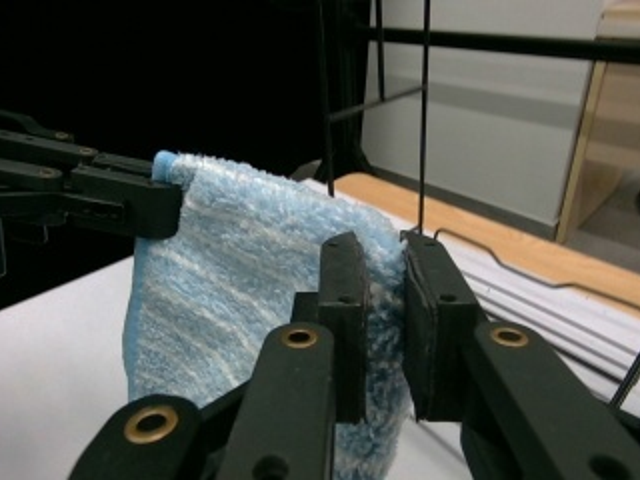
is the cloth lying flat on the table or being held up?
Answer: held up by grippers
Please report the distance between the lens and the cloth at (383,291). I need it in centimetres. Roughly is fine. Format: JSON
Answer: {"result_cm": 10}
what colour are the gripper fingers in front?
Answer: black
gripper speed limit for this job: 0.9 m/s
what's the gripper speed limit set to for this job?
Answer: the gripper speed limit is 0.9 m/s.
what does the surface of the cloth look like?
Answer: it's fuzzy, with pale streaks running across it.
